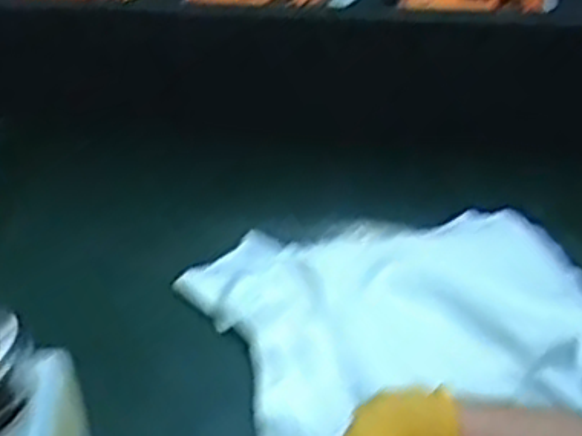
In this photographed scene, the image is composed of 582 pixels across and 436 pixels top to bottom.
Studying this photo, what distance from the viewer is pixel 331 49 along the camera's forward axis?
0.53 m

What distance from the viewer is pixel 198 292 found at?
442 mm

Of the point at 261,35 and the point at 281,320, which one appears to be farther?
the point at 261,35

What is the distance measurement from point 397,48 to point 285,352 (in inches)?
7.27

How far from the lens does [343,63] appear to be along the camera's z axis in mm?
532

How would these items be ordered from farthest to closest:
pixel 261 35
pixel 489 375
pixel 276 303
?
pixel 261 35
pixel 276 303
pixel 489 375

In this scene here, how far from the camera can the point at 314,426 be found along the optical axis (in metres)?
0.37

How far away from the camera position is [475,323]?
0.39 metres

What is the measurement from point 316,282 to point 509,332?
0.265ft

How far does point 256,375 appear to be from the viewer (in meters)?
0.40

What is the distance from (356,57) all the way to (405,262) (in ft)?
0.46

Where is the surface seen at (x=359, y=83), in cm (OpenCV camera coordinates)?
(3.5, -6.9, 53.5)

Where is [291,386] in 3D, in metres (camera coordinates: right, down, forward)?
(0.000, 0.061, 0.386)

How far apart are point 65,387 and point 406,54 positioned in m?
0.28

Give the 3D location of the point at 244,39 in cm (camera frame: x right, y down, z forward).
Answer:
(-2.5, -9.6, 55.8)

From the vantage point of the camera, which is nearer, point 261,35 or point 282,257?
point 282,257

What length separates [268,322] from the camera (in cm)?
41.2

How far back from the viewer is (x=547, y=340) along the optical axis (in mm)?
374

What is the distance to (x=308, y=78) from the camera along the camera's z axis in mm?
550

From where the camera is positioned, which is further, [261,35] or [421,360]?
[261,35]

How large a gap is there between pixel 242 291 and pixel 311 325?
0.04 m

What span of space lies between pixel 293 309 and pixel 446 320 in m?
0.06

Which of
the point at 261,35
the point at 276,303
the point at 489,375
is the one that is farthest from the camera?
the point at 261,35
